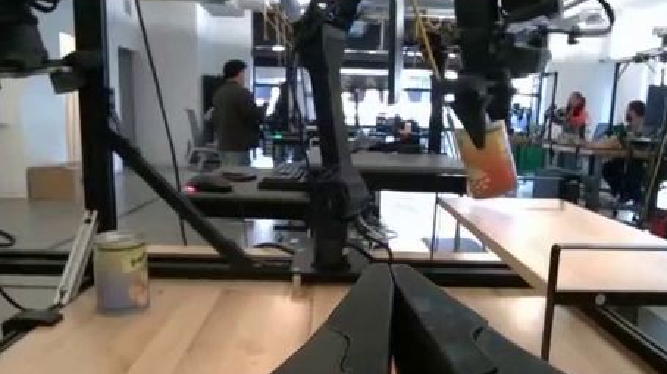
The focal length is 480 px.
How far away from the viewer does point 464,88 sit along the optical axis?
0.580m

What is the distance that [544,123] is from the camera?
15.883 feet

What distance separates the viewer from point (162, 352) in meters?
0.529

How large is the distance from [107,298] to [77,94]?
1.009ft

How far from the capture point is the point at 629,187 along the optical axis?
413.1 cm

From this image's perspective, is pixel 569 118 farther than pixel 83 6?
Yes

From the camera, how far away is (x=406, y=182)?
3.778 feet

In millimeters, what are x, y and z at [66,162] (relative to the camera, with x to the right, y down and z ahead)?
(-2694, -250, 4926)

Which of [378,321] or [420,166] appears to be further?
[420,166]

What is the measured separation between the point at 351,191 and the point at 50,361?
442 millimetres

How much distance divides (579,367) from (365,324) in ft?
1.798

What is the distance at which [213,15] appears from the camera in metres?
4.929

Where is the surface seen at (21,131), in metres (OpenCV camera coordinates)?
(-2.951, -0.526, 4.621)

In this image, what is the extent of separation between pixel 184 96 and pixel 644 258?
16.500 feet

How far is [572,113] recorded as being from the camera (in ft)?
15.490

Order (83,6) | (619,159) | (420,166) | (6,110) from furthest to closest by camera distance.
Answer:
(6,110)
(619,159)
(420,166)
(83,6)

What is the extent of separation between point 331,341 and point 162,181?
72.5 cm

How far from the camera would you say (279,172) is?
140.0 centimetres

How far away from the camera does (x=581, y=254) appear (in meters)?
0.433

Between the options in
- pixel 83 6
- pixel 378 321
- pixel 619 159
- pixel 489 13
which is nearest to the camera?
pixel 378 321

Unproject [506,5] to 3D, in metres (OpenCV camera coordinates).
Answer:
(0.217, -0.228, 0.595)

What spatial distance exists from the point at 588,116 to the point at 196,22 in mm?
4166

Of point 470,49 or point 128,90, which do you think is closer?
point 470,49
